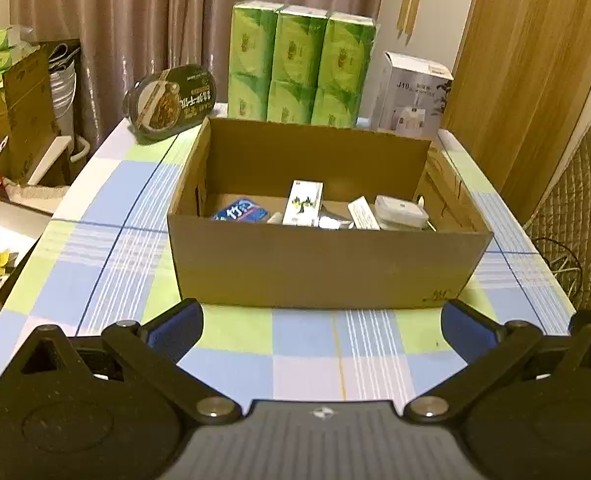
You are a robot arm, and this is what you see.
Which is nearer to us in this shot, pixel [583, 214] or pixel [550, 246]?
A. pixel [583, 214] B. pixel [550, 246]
A
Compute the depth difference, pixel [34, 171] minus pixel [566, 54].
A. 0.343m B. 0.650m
A
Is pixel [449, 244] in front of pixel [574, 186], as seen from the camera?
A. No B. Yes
B
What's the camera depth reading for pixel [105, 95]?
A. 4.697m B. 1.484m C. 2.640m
B
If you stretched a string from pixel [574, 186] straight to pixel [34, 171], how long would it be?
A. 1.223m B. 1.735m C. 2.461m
B
